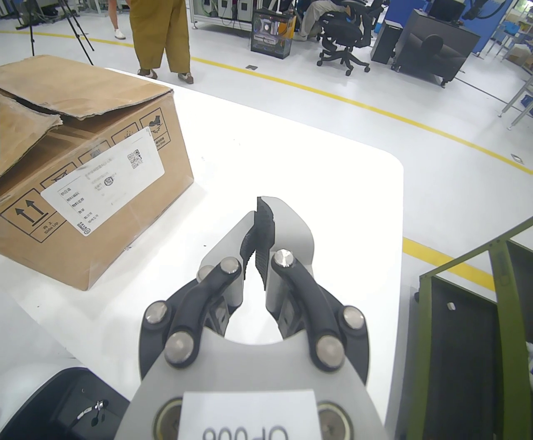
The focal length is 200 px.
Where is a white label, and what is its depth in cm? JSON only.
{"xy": [91, 193], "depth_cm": 21.1}
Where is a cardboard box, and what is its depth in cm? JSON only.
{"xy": [102, 107], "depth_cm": 19.5}
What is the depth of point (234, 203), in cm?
35.3
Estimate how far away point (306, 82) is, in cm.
211.2
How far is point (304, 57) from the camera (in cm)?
253.3
